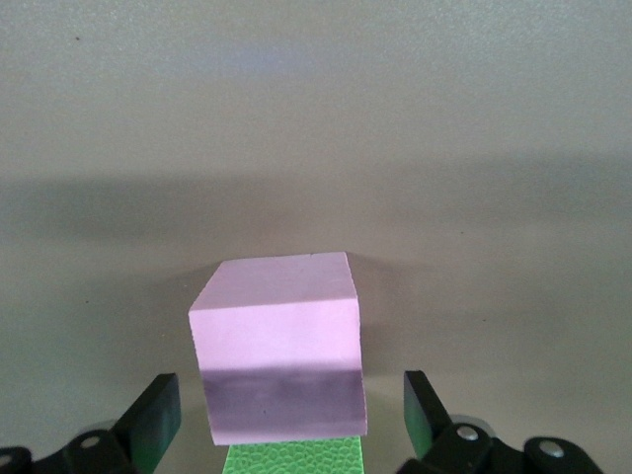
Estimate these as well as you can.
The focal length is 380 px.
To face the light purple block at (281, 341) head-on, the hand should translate 0.002 m to the left and 0.028 m up.
